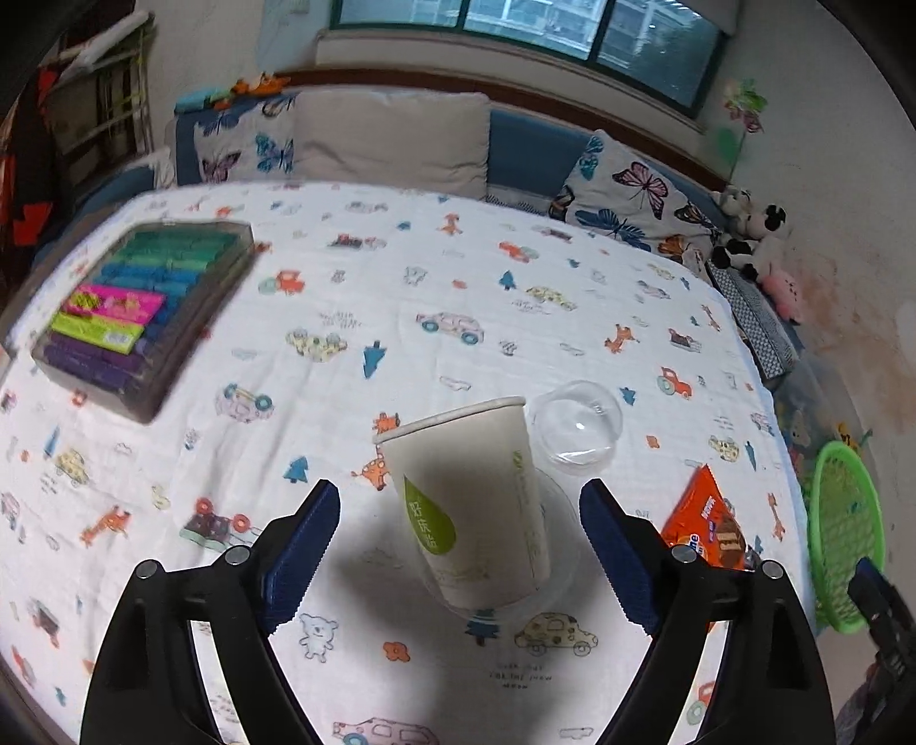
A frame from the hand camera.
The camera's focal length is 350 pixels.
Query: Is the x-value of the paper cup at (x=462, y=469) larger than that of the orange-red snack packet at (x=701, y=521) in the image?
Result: no
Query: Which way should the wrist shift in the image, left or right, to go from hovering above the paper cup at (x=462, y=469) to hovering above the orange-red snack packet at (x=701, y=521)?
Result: right
